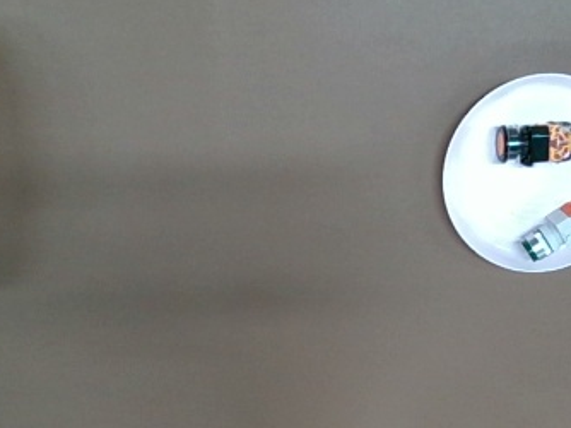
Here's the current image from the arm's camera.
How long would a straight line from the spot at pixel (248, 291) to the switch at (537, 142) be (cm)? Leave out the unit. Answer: 31.1
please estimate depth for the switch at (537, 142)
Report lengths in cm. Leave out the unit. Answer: 58.2
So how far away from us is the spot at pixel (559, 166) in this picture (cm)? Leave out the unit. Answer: 60.7
